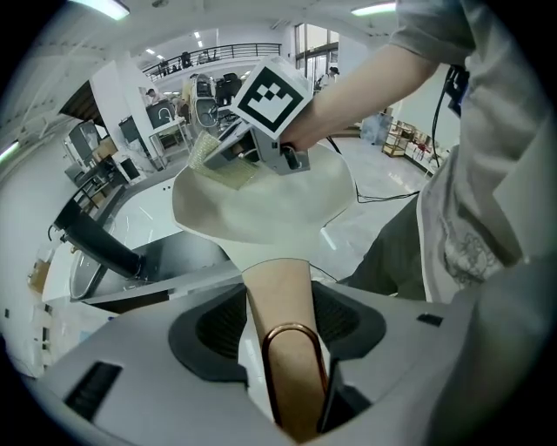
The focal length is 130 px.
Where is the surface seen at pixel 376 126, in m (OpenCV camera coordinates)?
(2.425, -2.288, 2.349)

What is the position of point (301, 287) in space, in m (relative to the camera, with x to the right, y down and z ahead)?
(0.018, 0.048, 0.087)

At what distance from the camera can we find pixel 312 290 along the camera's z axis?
8.8 centimetres

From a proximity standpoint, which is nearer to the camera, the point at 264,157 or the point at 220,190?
the point at 264,157

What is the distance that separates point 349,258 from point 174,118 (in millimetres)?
3601

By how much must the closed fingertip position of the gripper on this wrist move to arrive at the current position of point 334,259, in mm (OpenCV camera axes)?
(502, 291, 976)

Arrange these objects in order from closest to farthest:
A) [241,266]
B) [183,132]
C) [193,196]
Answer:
[241,266] < [193,196] < [183,132]

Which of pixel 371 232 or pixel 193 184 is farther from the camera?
pixel 371 232

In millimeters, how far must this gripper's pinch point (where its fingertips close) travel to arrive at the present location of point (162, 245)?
273

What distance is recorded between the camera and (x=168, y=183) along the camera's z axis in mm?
415

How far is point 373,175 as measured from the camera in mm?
1772

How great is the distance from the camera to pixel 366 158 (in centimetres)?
210.5

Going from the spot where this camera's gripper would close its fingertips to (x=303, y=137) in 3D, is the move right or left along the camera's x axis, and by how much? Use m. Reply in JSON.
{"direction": "right", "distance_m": 0.030}

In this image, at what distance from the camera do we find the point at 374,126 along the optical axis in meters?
2.394

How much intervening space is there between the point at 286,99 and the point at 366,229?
147.8 centimetres

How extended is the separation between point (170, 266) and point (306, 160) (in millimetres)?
317

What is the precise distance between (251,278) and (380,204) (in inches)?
75.00

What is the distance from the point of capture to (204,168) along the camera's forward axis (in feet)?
0.729

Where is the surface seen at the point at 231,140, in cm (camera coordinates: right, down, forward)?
(-6.3, -11.0, 16.0)

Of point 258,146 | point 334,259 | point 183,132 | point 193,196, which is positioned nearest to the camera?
point 258,146

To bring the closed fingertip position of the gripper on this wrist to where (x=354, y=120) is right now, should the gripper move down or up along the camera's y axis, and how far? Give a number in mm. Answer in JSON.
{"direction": "up", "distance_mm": 189}

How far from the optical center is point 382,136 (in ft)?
7.952

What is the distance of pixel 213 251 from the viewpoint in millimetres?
225

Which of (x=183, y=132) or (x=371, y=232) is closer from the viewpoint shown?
(x=371, y=232)

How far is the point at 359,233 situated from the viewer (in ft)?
3.975

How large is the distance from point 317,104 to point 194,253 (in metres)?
0.301

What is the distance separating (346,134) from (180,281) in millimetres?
3859
